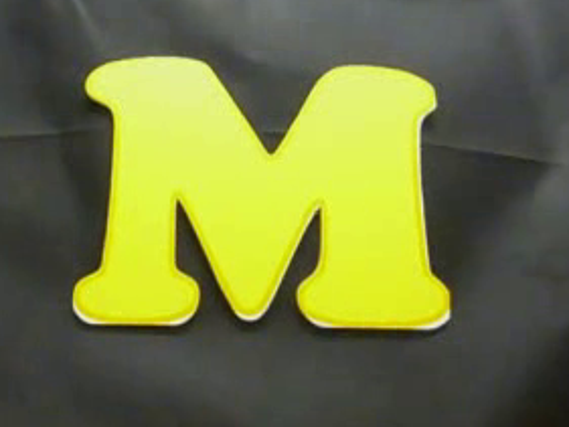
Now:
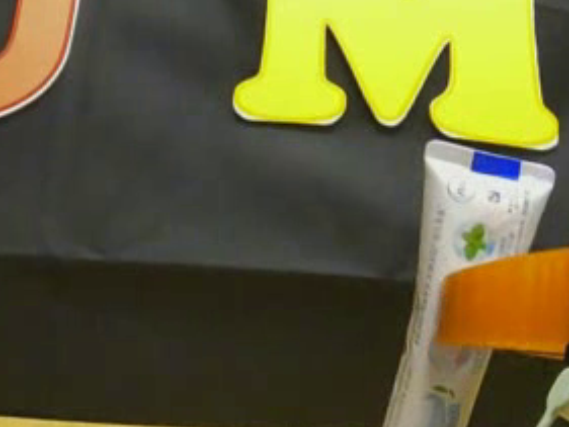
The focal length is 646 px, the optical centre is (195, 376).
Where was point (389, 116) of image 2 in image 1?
[250, 308]
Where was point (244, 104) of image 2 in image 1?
[85, 304]
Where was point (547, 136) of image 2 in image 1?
[436, 312]
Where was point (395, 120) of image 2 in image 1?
[257, 312]
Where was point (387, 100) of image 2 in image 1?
[247, 288]
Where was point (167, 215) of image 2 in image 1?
out of view
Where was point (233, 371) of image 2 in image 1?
out of view
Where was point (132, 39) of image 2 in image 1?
out of view
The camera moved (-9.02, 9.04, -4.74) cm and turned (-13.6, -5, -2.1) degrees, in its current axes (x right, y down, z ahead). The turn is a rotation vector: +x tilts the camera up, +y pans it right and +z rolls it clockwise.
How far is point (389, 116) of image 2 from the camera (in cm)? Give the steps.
Match in image 1: (250, 308)
Lens distortion: too large to triangulate
Depth by eye ~ 56.2 cm
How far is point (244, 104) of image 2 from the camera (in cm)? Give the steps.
Match in image 1: (85, 304)
Lens distortion: too large to triangulate
Depth by eye ~ 56.2 cm
